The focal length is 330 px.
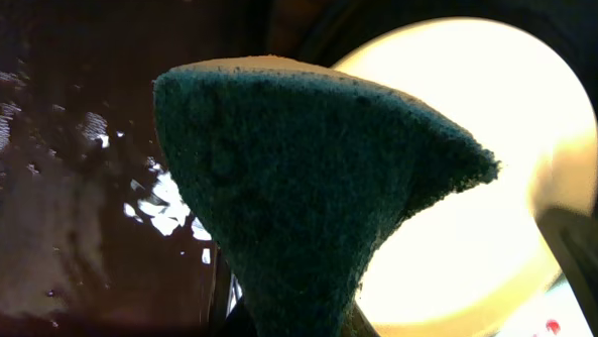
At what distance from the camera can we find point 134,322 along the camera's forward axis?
0.18 meters

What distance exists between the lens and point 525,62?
0.527 feet

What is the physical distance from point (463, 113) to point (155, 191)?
160 mm

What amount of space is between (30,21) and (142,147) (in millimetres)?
64

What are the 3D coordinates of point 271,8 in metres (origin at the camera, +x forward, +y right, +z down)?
(0.141, -0.012, -0.069)

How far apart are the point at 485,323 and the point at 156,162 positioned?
8.87 inches

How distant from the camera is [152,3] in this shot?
133mm

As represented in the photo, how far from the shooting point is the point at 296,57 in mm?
149

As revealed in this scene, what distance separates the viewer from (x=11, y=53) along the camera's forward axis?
0.13 metres

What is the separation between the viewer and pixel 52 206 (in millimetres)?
153

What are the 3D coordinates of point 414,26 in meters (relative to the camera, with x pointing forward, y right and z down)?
(0.151, 0.054, -0.066)

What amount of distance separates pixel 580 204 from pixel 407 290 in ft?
0.36

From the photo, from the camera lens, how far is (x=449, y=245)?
0.20 metres

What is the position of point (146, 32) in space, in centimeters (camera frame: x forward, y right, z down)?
(13.7, -6.5, -5.8)

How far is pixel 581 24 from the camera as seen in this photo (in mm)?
167

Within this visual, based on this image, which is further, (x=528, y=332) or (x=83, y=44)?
(x=528, y=332)

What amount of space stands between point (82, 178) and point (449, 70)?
0.599 feet

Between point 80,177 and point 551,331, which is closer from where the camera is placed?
point 80,177

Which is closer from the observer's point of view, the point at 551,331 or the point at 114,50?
the point at 114,50

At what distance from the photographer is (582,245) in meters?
0.17

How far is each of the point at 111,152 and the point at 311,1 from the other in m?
0.11
